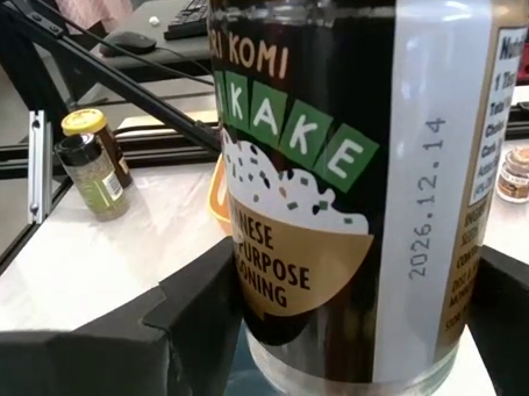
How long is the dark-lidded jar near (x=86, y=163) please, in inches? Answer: 4.3 inches.
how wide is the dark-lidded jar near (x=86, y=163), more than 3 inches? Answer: Nope.
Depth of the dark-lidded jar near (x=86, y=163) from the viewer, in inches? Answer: 16.9 inches.
